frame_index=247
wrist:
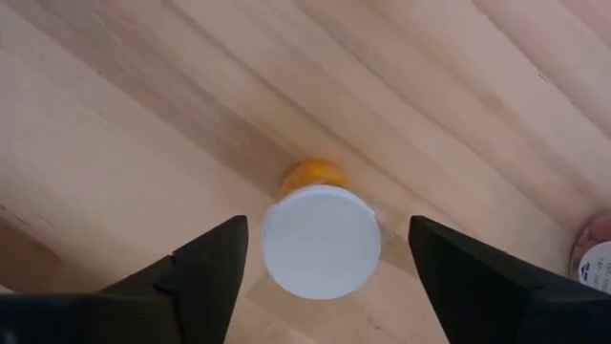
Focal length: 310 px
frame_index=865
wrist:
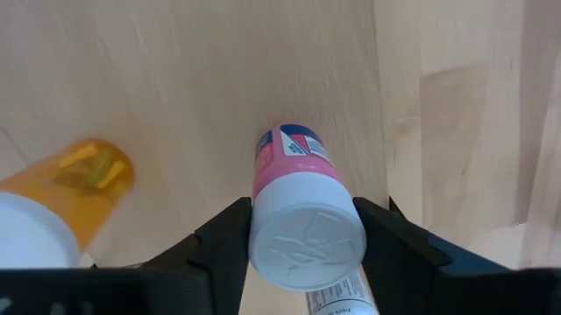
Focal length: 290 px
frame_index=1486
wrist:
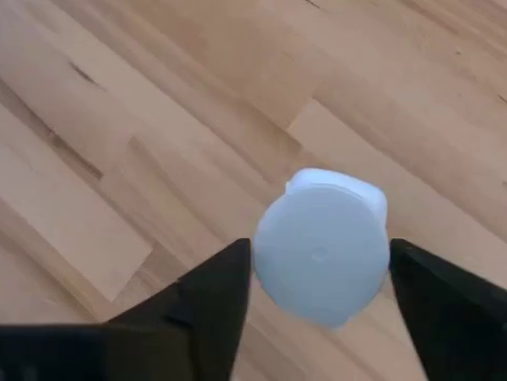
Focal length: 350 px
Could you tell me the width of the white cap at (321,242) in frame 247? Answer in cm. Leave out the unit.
4.4

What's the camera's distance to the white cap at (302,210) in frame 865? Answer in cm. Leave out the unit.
8.2

